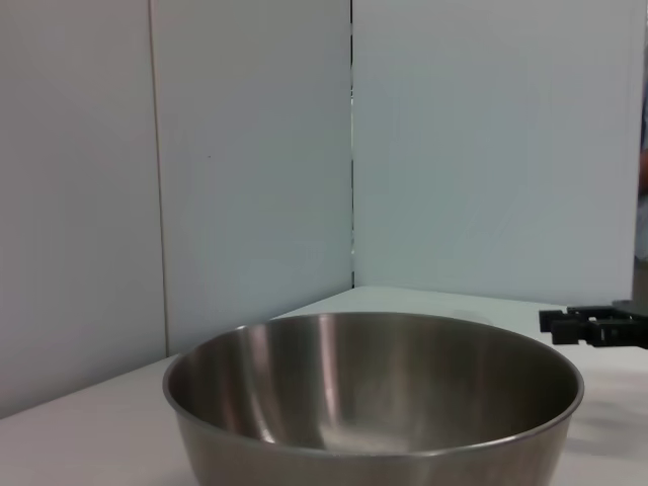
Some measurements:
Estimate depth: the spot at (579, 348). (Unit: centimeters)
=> 64.7 cm.
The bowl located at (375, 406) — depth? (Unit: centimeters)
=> 42.3 cm.
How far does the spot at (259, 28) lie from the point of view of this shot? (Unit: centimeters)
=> 75.1 cm.
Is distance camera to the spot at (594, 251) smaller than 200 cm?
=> Yes.
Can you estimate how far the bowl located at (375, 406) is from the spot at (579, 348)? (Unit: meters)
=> 0.323 m.
